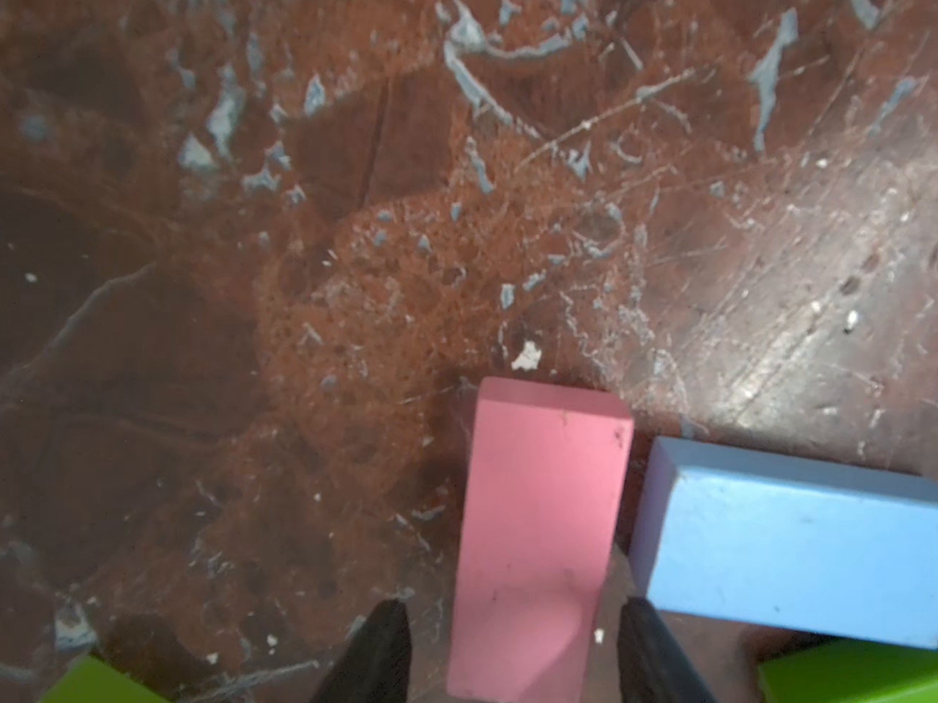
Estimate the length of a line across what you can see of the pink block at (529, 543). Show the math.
Real size ≈ 2.8 cm
Opposite edges: (461, 535), (609, 554)
Size in the image = √((609 − 461)² + (554 − 535)²) = 149 px
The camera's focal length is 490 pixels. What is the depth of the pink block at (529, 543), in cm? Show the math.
Distance from the camera = focal length × real size ÷ size in the image = 490 × 2.8 ÷ 149 = 9.2 cm
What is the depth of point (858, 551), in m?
0.09
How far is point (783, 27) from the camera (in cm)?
8.7
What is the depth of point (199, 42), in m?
0.09
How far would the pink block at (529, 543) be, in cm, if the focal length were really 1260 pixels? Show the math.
Distance from the camera = focal length × real size ÷ size in the image = 1260 × 2.8 ÷ 149 = 23.7 cm
